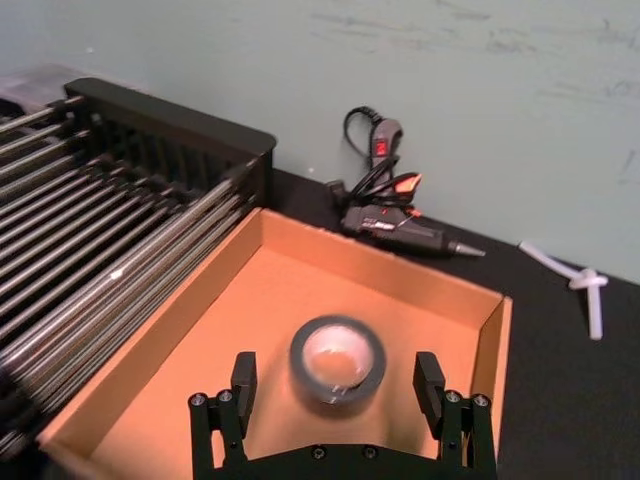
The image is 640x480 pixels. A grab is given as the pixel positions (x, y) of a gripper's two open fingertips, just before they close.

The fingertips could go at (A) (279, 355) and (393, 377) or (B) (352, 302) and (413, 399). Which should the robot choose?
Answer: A

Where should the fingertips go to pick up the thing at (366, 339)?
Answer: [[273, 359], [397, 386]]

